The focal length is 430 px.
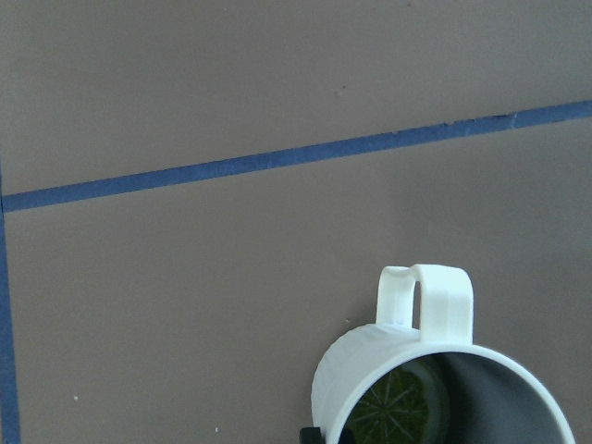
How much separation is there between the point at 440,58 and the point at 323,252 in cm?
14.4

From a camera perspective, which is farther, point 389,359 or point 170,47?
point 170,47

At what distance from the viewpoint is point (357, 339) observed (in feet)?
0.75

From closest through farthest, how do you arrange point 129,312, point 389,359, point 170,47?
point 389,359 → point 129,312 → point 170,47

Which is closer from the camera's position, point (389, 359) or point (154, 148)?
point (389, 359)

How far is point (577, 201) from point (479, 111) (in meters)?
0.08

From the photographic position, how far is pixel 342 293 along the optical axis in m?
0.25

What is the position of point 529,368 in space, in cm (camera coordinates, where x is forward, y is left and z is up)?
(24.9, -13.5, -8.4)

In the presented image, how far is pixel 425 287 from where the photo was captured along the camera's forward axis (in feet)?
0.61

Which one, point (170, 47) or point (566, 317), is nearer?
point (566, 317)

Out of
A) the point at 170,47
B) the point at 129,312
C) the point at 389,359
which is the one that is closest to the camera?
the point at 389,359

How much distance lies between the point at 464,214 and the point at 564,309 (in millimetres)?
80

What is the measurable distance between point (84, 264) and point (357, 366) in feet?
0.56

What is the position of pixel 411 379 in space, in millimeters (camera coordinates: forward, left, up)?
(232, -62, -84)

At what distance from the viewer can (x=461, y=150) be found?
26.4cm

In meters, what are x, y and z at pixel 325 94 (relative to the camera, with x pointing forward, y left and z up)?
(0.269, -0.018, 0.081)

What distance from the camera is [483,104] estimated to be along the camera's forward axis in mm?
268

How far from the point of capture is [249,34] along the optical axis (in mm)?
274

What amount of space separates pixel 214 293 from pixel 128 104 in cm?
12.9

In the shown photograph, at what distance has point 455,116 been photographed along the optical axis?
26.7cm

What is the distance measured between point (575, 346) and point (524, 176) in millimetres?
104

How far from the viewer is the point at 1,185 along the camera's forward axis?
0.26 meters

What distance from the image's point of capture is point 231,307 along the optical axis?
252 mm
